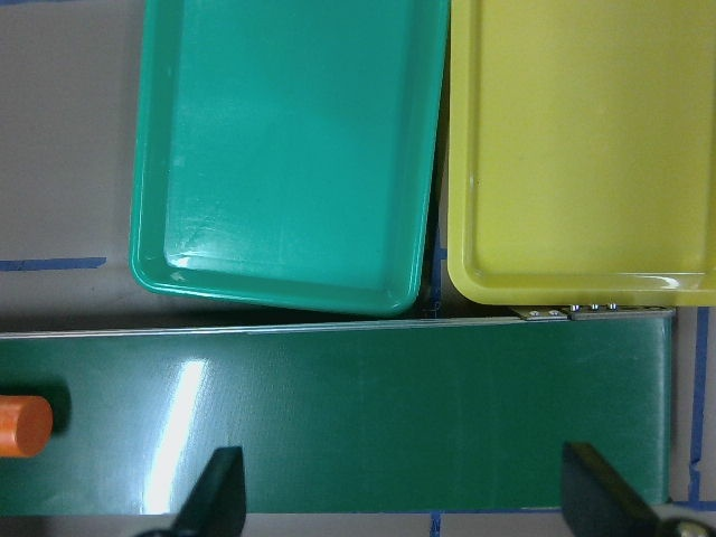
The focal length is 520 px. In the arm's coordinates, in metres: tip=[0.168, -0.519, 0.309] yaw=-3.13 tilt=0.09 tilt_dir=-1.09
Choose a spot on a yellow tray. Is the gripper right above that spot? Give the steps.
Yellow tray: pixel (583, 196)
Going straight down, the gripper lands at: (390, 334)
Error right in the image ~ 0.171 m
Error up in the image ~ 0.108 m
Image right, in the arm's axes = (cos(yaw), sin(yaw)) = (cos(-3.13), sin(-3.13)) = (-1.000, -0.012)
Image up, in the arm's axes = (-sin(yaw), cos(yaw)) = (0.012, -1.000)
Move = error right * image right + error up * image up = 0.171 * (-1.000, -0.012) + 0.108 * (0.012, -1.000) = (-0.170, -0.110) m
New position = tip + move = (0.168, -0.519) + (-0.170, -0.110) = (-0.002, -0.629) m
Distance to move = sqrt((-0.170)**2 + (-0.110)**2) = 0.202 m
Lined up (within 0.02 m)? 0.202 >= 0.02, so no
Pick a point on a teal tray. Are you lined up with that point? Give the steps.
Teal tray: pixel (286, 125)
Going straight down, the gripper lands at: (390, 334)
Error right in the image ~ -0.086 m
Error up in the image ~ 0.177 m
Image right, in the arm's axes = (cos(yaw), sin(yaw)) = (cos(-3.13), sin(-3.13)) = (-1.000, -0.012)
Image up, in the arm's axes = (-sin(yaw), cos(yaw)) = (0.012, -1.000)
Move = error right * image right + error up * image up = -0.086 * (-1.000, -0.012) + 0.177 * (0.012, -1.000) = (0.088, -0.176) m
New position = tip + move = (0.168, -0.519) + (0.088, -0.176) = (0.256, -0.695) m
Distance to move = sqrt(0.088**2 + (-0.176)**2) = 0.197 m
Lined up (within 0.02 m)? 0.197 >= 0.02, so no
